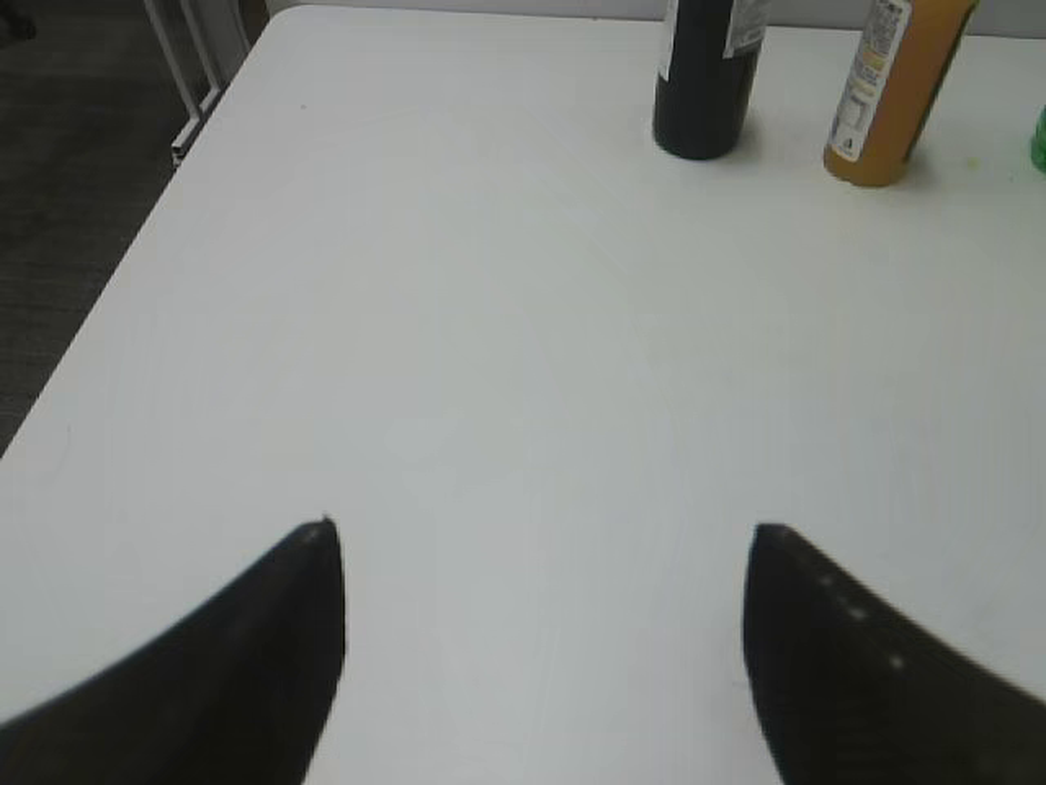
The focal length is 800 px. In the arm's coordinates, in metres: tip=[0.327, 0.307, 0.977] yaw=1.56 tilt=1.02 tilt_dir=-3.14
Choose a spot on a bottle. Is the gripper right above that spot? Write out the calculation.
Bottle: at (909, 41)
Going straight down, the gripper lands: below the picture
Error right in the picture ≈ 0.200 m
Error up in the picture ≈ 0.364 m
Picture right, in the arm's axes = (cos(yaw), sin(yaw)) = (cos(1.56), sin(1.56)) = (0.011, 1.000)
Picture up, in the arm's axes = (-sin(yaw), cos(yaw)) = (-1.000, 0.011)
Move = error right × picture right + error up × picture up = 0.200 × (0.011, 1.000) + 0.364 × (-1.000, 0.011) = (-0.362, 0.204) m
New position = tip + move = (0.327, 0.307) + (-0.362, 0.204) = (-0.035, 0.511) m
Distance to move = √((-0.362)² + 0.204²) = 0.416 m
Lined up (within 0.02 m)? 0.416 ≥ 0.02, so no
